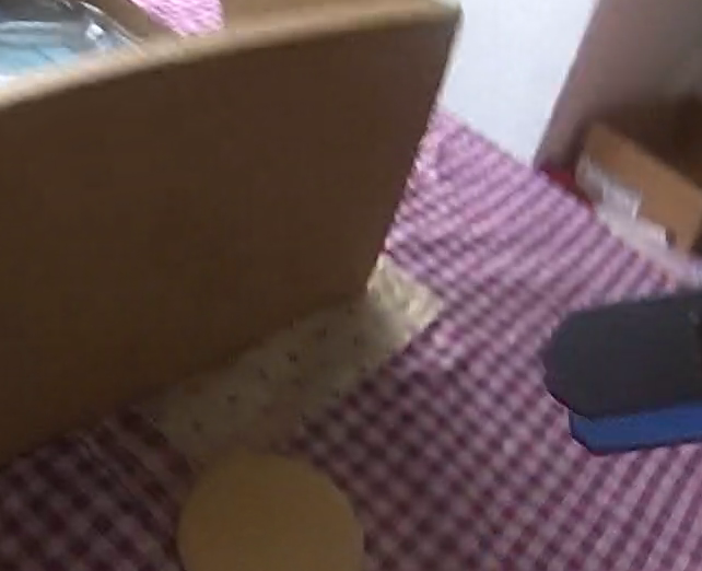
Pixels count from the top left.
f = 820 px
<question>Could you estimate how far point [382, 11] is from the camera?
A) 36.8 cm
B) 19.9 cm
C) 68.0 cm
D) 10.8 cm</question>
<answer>B</answer>
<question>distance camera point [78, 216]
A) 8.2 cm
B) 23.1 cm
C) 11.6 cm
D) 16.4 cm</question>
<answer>D</answer>
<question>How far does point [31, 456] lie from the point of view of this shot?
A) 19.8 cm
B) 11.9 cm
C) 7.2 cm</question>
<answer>A</answer>
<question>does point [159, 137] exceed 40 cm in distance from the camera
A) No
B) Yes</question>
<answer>A</answer>
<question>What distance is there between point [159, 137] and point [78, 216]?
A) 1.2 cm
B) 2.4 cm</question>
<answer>B</answer>
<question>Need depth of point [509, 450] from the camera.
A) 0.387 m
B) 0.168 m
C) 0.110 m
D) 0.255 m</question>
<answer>D</answer>
